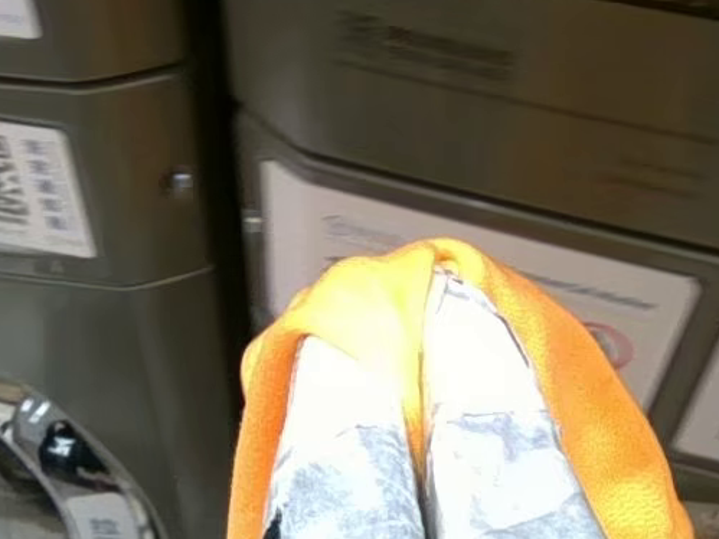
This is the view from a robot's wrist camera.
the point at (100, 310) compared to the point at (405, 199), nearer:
point at (405, 199)
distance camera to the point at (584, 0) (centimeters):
31.2
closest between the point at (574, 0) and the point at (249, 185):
point at (574, 0)
